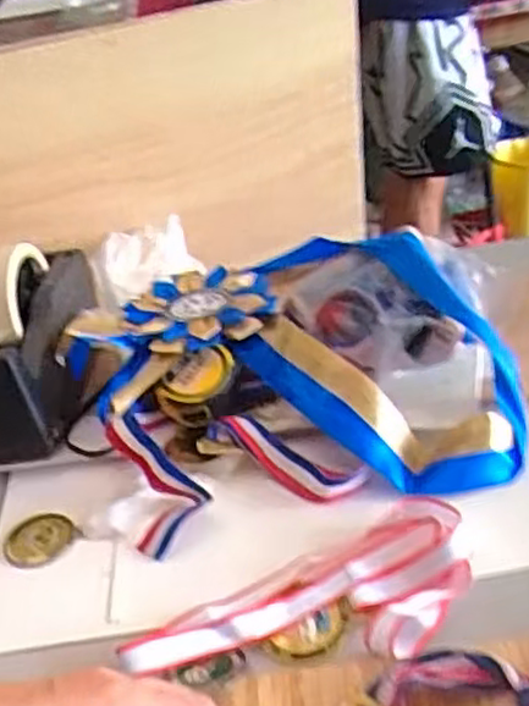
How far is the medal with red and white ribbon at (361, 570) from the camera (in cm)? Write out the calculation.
Opposite edges: (131, 673), (457, 510)
Real span ~ 22.0 cm
Apparent span = sqrt((457 - 131)**2 + (673 - 510)**2) = 364 px
Focal length ~ 840 px
Depth = focal length * real span / apparent span = 840 * 22.0 / 364 = 50.8 cm
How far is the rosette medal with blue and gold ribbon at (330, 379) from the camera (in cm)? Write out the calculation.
Opposite edges: (279, 255), (521, 469)
Real span ~ 26.2 cm
Apparent span = sqrt((521 - 279)**2 + (469 - 255)**2) = 323 px
Depth = focal length * real span / apparent span = 840 * 26.2 / 323 = 68.1 cm
